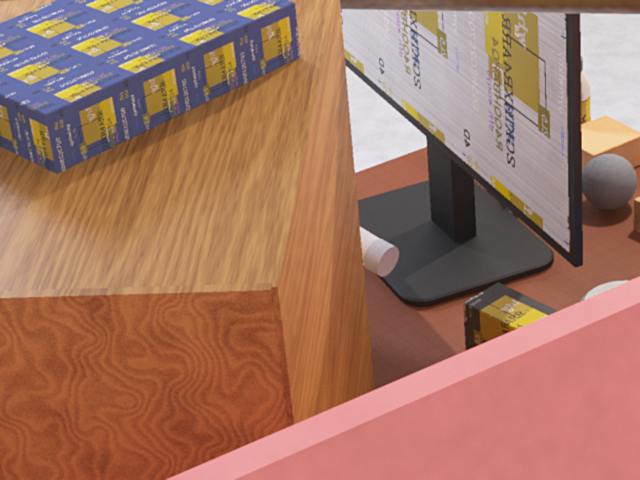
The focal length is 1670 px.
- The monitor located at x=484, y=129 vs the spot at x=183, y=144: is the first one nearer the camera?
1: No
2: Yes
- 1
- From the ball located at x=609, y=181, how far is the monitor located at x=484, y=129?
1: 1.4 feet
2: 0.4 feet
3: 0.8 feet
- 3
- How far does the camera sit from the ball located at x=609, y=181?
1: 9.4 feet
2: 15.8 feet
3: 3.4 feet
4: 5.7 feet
- 4
- between the spot at x=380, y=152 and the spot at x=187, y=446 which is further from camera
1: the spot at x=380, y=152
2: the spot at x=187, y=446
- 1
- The spot at x=511, y=290 and the spot at x=183, y=144: distance?
1: 1.9 feet
2: 1.2 feet
- 2
- Tell me the distance from the camera to the spot at x=511, y=290.
1: 2.7 feet
2: 1.7 feet
3: 4.3 feet
4: 6.9 feet
- 3
- Depth-wise, which is further back, the spot at x=595, y=184 or the spot at x=282, y=125?
1: the spot at x=282, y=125
2: the spot at x=595, y=184
- 2
